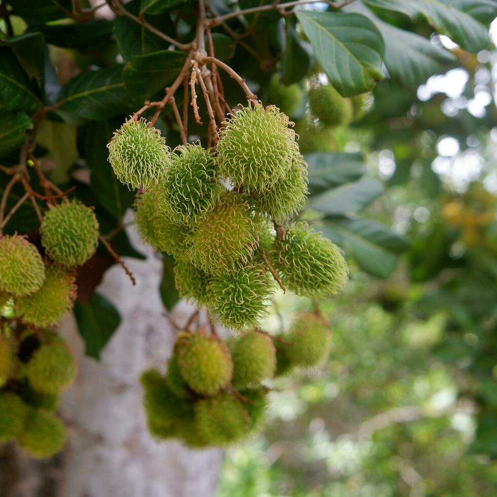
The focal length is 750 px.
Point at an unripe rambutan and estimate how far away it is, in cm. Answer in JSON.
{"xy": [256, 147], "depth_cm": 37.2}
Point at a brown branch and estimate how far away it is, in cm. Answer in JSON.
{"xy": [118, 259], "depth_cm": 47.1}
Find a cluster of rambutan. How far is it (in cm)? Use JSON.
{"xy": [225, 381], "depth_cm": 48.7}
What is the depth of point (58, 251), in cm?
44.1
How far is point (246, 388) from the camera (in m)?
0.524
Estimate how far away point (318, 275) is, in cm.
41.3
